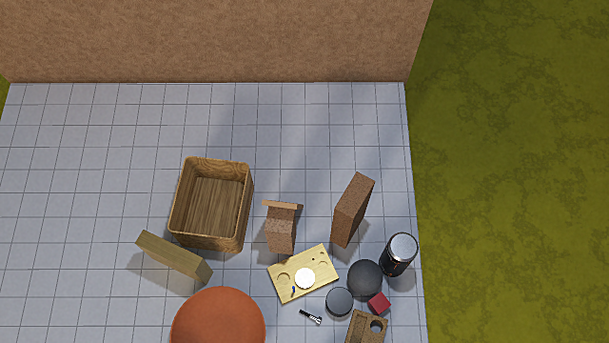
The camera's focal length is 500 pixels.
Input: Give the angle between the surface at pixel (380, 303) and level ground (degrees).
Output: about 0 deg
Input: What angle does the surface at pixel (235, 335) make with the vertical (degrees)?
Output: about 90 deg
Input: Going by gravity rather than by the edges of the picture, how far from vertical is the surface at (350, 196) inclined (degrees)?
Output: about 90 deg
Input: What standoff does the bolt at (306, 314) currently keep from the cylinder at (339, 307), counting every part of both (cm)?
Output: about 1.7 cm
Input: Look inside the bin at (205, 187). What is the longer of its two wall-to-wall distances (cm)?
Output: about 14.9 cm
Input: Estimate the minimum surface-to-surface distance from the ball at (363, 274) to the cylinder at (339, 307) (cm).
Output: about 0.6 cm
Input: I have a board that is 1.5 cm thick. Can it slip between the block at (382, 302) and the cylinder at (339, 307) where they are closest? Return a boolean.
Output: true
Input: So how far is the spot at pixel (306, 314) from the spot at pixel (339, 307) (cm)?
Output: about 6.4 cm
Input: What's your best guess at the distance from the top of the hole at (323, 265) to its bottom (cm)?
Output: about 0.4 cm
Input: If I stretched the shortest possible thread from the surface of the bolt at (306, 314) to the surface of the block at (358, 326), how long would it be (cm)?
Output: about 5.2 cm
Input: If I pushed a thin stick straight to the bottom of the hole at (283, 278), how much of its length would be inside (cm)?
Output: about 0.9 cm
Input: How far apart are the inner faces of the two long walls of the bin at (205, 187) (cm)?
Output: about 12.2 cm
